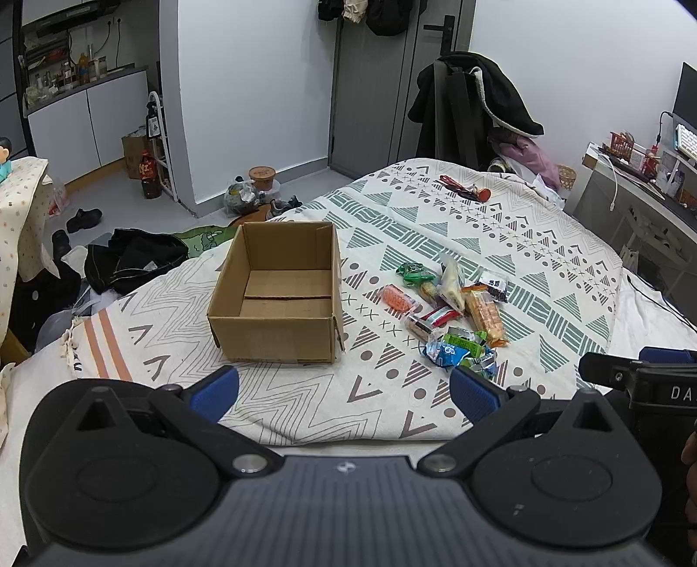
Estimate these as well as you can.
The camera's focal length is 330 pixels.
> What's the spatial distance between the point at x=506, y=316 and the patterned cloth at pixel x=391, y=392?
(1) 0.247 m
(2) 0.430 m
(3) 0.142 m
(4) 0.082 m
1
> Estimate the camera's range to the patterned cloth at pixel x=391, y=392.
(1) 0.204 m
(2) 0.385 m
2
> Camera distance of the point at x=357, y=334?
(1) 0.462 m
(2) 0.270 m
1
